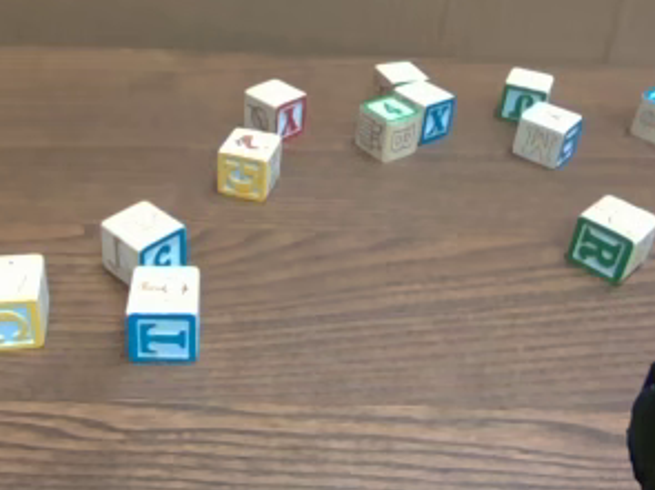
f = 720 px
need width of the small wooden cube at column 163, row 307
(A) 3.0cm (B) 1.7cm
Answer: (A) 3.0cm
